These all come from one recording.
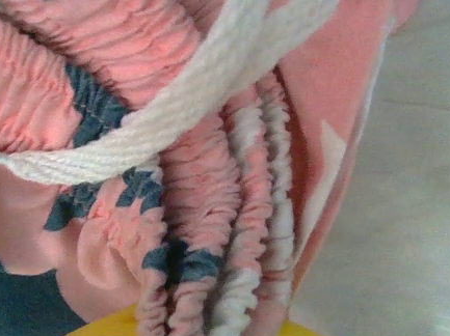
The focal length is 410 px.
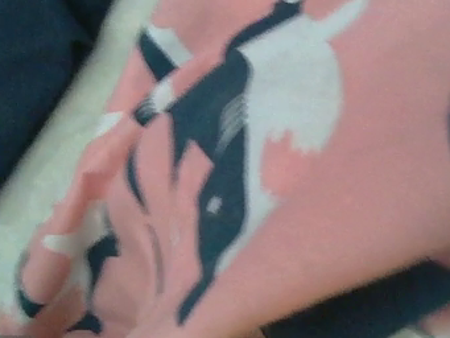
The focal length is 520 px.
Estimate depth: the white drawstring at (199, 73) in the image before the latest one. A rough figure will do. 0.07 m
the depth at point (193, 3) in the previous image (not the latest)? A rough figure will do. 0.08 m
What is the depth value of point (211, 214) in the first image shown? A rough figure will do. 0.07 m
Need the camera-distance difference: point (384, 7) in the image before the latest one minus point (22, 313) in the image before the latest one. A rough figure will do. -0.04 m
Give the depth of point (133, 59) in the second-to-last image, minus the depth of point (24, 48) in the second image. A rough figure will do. -0.33 m
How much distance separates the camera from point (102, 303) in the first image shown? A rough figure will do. 0.11 m
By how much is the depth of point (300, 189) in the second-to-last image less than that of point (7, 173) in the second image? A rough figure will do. 0.35 m
